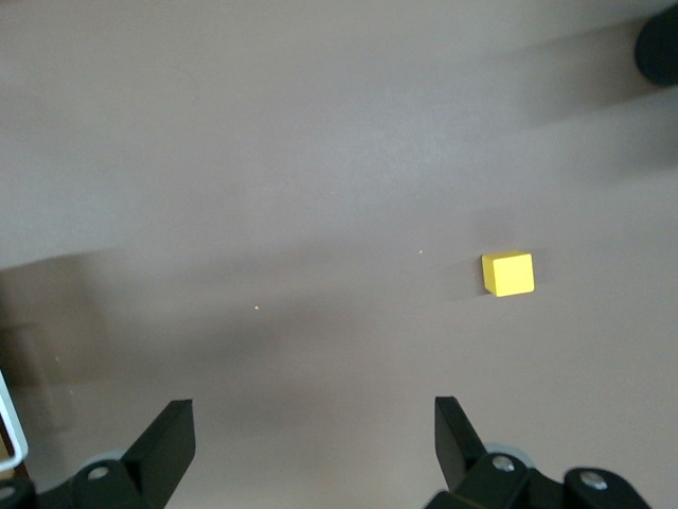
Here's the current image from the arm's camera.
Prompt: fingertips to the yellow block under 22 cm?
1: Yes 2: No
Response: 2

